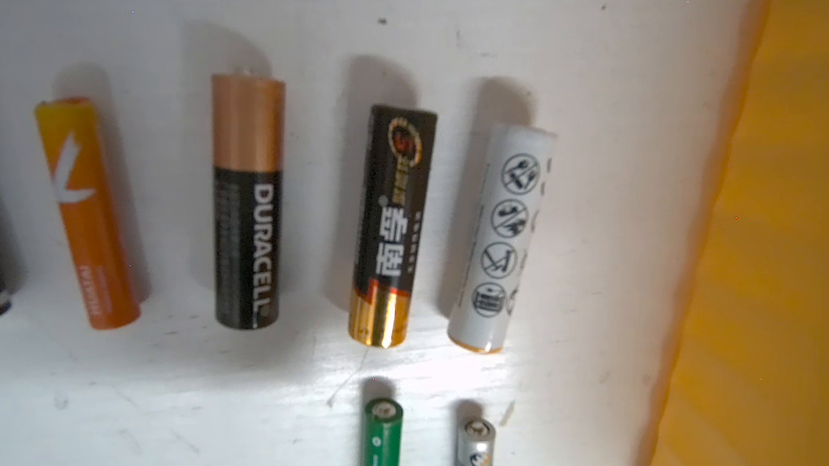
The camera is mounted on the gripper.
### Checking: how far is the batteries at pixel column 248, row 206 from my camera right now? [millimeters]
around 89 millimeters

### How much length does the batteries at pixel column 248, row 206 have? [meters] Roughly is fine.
around 0.05 meters

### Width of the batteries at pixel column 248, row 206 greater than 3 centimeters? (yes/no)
no

